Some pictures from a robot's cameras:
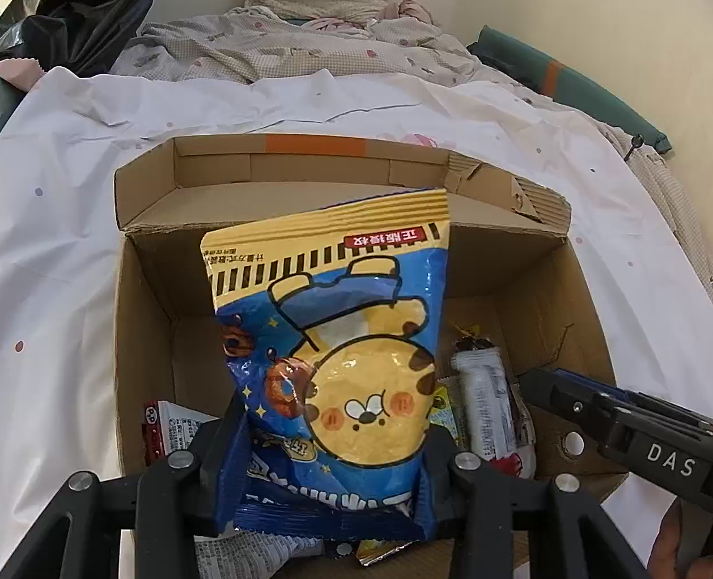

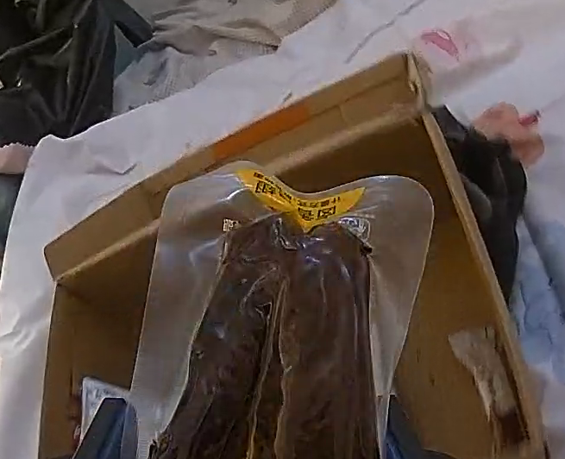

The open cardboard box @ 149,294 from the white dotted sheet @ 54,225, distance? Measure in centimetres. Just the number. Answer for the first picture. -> 22.0
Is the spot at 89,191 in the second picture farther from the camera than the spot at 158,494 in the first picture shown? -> yes
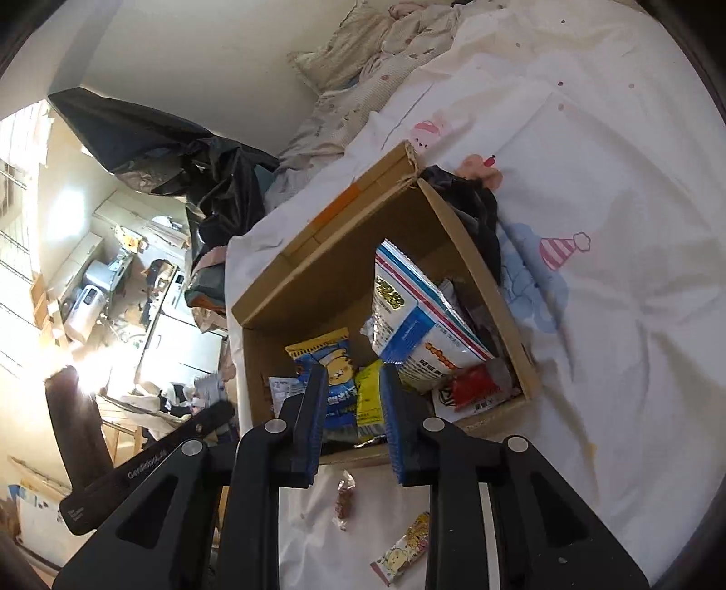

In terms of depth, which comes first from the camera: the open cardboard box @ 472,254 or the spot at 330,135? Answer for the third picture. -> open cardboard box @ 472,254
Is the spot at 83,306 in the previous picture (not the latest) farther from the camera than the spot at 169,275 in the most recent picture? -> no
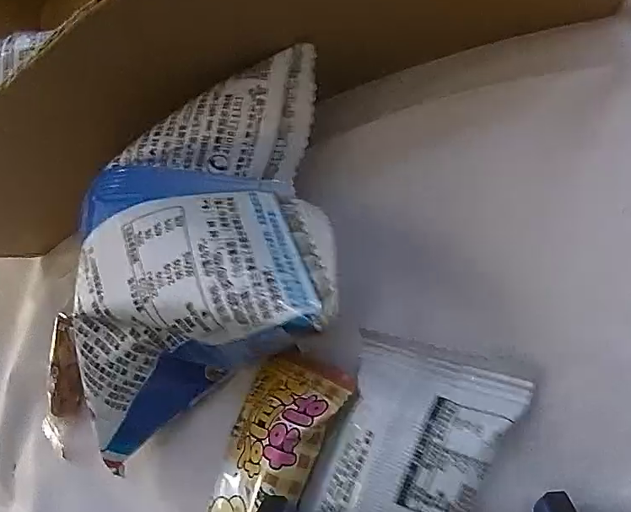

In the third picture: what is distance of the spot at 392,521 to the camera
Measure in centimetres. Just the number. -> 21.8
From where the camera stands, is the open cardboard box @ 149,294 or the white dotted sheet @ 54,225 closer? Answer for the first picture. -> open cardboard box
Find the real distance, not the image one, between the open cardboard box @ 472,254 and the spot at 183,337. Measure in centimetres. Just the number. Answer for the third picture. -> 290.6
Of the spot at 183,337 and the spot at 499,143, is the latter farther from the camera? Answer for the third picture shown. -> no
